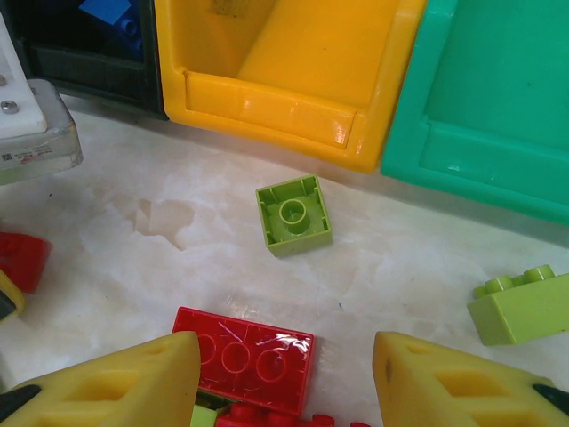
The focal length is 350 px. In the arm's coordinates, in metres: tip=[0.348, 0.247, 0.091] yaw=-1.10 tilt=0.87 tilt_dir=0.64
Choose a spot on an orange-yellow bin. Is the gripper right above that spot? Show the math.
Orange-yellow bin: at (300, 76)
Going straight down, the gripper lands at: (313, 355)
Offset right in the picture ≈ -0.004 m
Offset up in the picture ≈ 0.167 m
Picture right, in the arm's axes = (cos(yaw), sin(yaw)) = (cos(-1.10), sin(-1.10)) = (0.454, -0.891)
Picture up, in the arm's axes = (-sin(yaw), cos(yaw)) = (0.891, 0.454)
Move = offset right * picture right + offset up * picture up = -0.004 * (0.454, -0.891) + 0.167 * (0.891, 0.454) = (0.147, 0.079) m
New position = tip + move = (0.348, 0.247) + (0.147, 0.079) = (0.495, 0.326) m
Length of the move = sqrt(0.147^2 + 0.079^2) = 0.167 m
Lined up (within 0.02 m)? 0.167 >= 0.02, so no
